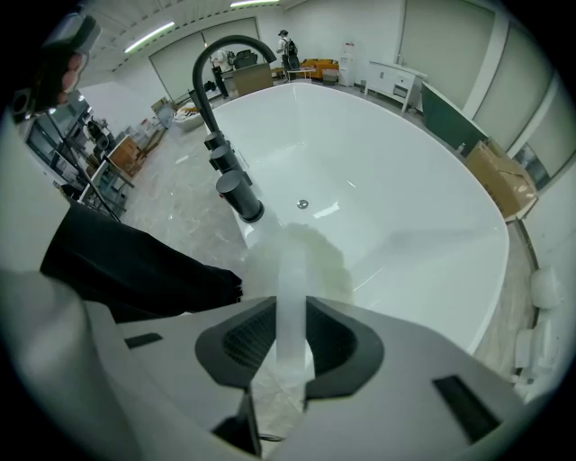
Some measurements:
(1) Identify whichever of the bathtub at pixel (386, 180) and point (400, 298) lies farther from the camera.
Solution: bathtub at pixel (386, 180)
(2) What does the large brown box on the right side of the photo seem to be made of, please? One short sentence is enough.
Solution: It seems to be made of cardboard.
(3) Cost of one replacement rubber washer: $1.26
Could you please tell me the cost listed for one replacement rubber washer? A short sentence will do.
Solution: One replacement rubber washer is listed at $1.26.
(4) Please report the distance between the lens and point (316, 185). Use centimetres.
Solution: 84.2
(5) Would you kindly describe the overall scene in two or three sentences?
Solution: A gripper holding a pale, upright object is positioned over the edge of a large white tub with a dark, curved faucet. The surrounding room has pale walls, bright ceiling lights and a light-coloured floor. Boxes, furniture and assorted equipment are placed around the room.
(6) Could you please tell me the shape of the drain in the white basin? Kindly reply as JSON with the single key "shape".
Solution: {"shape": "round"}
